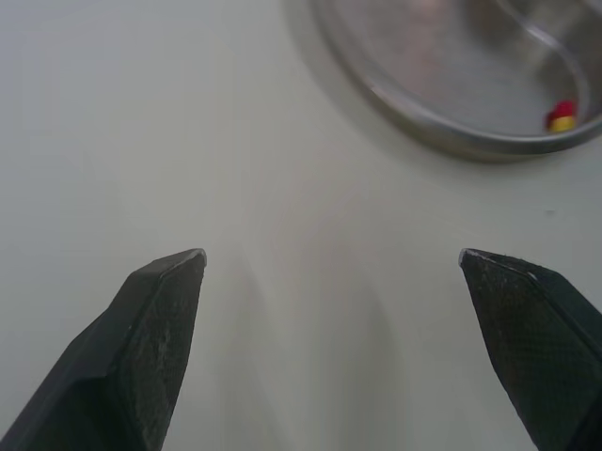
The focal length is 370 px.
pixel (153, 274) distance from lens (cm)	7
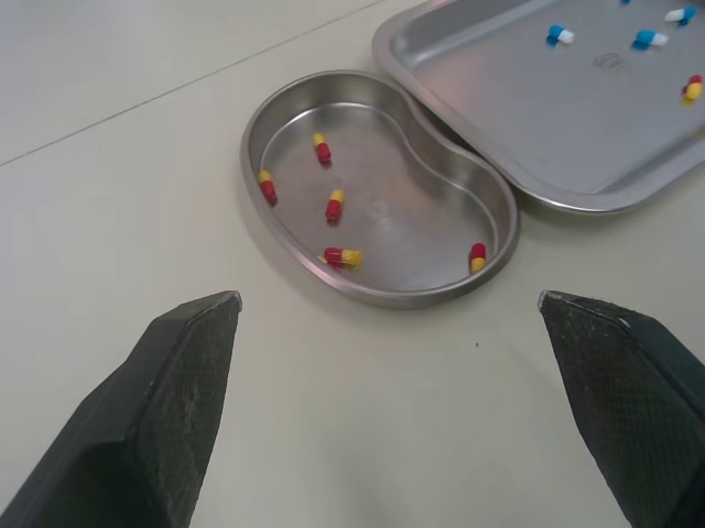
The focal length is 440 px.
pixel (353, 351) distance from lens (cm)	20
